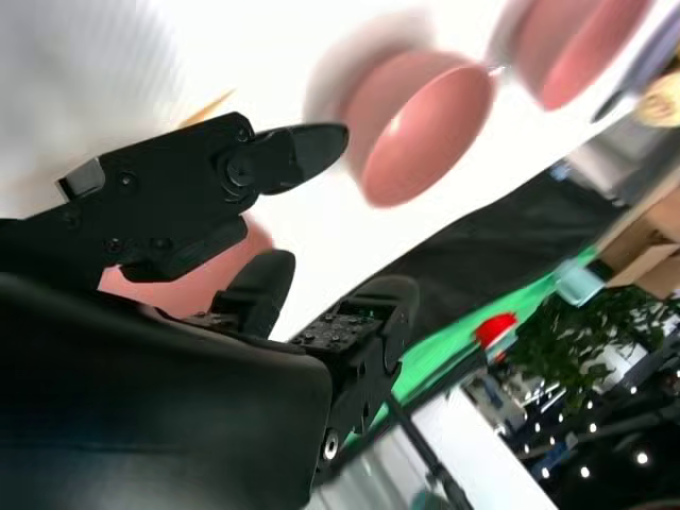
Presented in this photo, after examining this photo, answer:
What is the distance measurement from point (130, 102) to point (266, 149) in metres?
0.142

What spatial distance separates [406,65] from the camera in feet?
0.857

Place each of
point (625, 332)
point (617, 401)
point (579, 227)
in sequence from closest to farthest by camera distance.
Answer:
1. point (579, 227)
2. point (625, 332)
3. point (617, 401)

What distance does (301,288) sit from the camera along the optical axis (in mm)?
479

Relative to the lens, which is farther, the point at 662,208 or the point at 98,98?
the point at 662,208

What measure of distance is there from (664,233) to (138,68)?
1.980 meters

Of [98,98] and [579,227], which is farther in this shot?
[579,227]

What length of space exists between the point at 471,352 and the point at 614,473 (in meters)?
3.898

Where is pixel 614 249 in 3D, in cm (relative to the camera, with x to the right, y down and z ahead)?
(118.1, -3.8, 180.1)

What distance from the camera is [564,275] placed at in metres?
0.938

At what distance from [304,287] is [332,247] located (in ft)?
0.218

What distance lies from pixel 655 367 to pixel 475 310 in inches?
149.34

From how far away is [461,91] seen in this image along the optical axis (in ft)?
1.002

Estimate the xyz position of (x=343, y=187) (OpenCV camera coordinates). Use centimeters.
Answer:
(0.1, -6.2, 37.0)

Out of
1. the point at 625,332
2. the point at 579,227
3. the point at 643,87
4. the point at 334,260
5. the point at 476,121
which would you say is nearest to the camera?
the point at 476,121

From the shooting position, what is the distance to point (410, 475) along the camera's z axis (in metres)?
1.711

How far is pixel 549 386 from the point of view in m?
3.575

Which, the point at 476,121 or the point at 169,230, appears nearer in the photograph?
the point at 169,230

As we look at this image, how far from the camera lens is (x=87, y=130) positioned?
193 mm

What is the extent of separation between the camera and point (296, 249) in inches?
15.87

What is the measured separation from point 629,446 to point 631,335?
4.040 ft

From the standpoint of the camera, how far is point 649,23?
50.1cm

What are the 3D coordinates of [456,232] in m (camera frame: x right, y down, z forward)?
(0.261, -0.059, 0.963)
